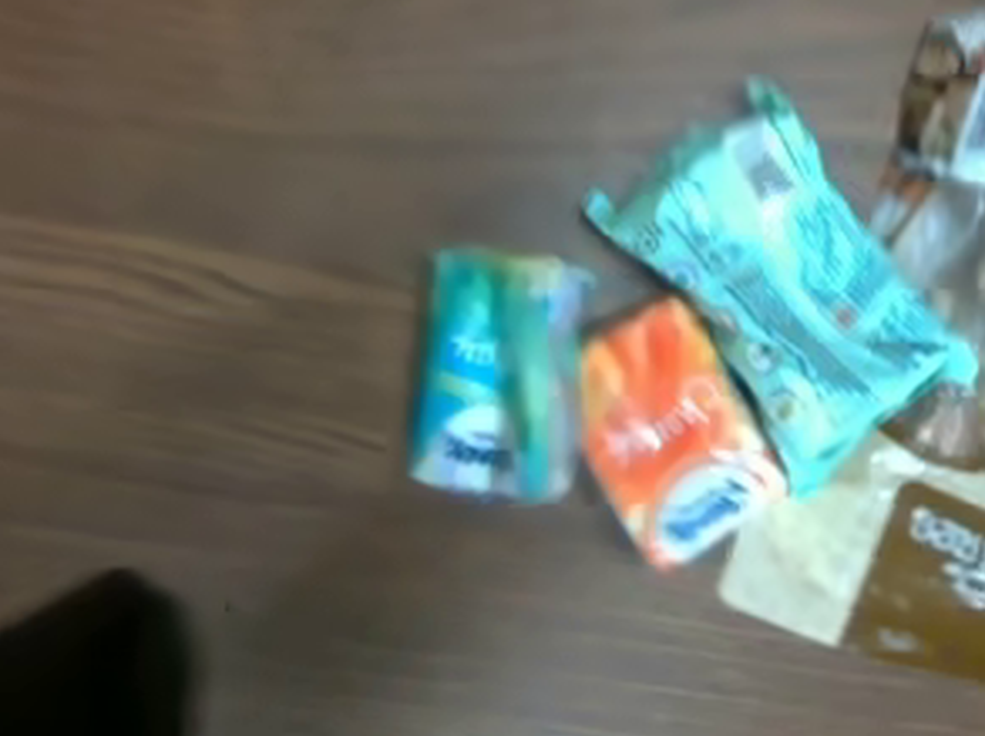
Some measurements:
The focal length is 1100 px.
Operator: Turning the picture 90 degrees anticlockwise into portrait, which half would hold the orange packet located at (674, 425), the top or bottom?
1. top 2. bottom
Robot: 1
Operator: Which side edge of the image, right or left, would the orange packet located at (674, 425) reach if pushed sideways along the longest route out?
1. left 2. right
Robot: 1
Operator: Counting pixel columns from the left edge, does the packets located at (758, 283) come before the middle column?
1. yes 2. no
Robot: 2
